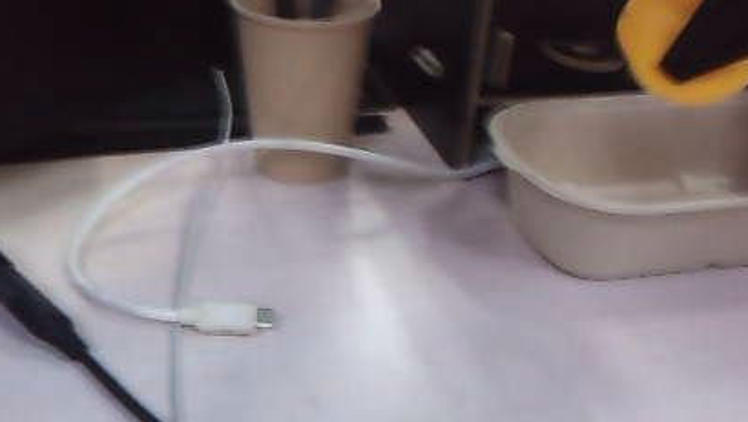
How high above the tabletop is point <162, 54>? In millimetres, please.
68

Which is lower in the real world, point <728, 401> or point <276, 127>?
point <728, 401>

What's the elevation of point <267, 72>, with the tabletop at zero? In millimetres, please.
63

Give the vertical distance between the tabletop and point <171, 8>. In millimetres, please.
90

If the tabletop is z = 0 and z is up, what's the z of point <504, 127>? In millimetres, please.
45

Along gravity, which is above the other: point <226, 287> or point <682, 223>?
point <682, 223>

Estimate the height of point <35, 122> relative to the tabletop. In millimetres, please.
54

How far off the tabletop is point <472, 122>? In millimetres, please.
32

